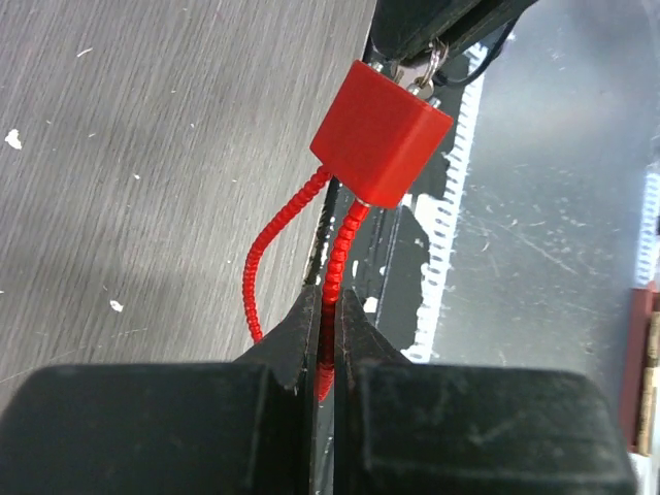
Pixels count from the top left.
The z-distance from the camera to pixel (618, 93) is 20 in.
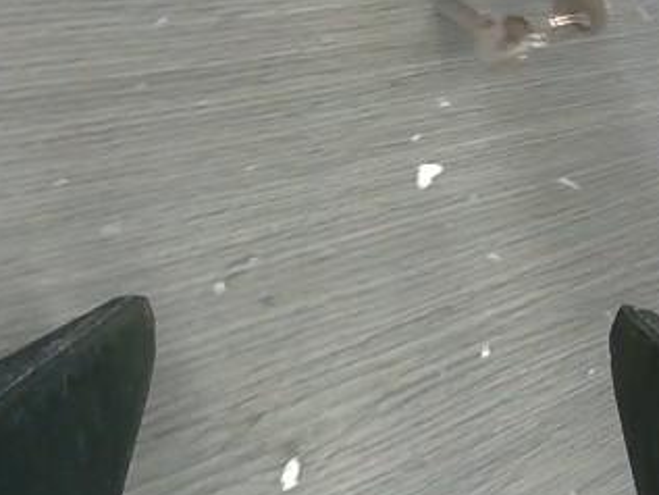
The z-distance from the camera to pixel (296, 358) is 9 in.
